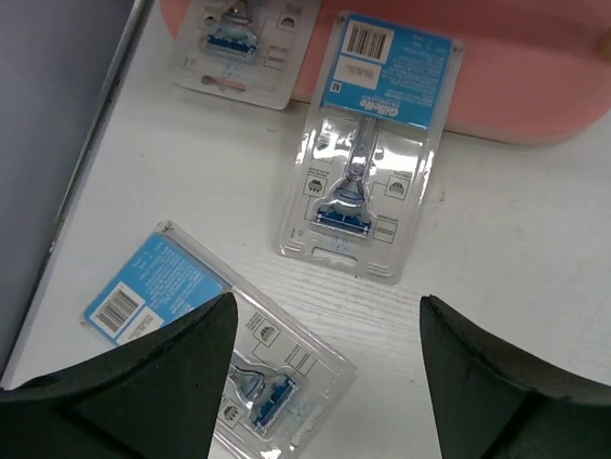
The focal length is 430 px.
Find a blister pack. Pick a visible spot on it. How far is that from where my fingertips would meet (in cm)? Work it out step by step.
Where the fingertips would meet: at (329, 301), depth ≈ 14.9 cm
Blister pack: at (387, 75), depth ≈ 31.1 cm
Ahead = object depth - fingertip depth = 31.1 - 14.9 = 16.2 cm
Right of the fingertips ≈ 3.7 cm
Down from the fingertips ≈ -14.7 cm
Straight-line distance = √(ahead² + right² + down²) = √(16.2² + 3.7² + (-14.7)²) = 22.2 cm
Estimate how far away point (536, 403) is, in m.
0.060
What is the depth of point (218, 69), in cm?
33.1
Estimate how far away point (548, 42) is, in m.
0.342
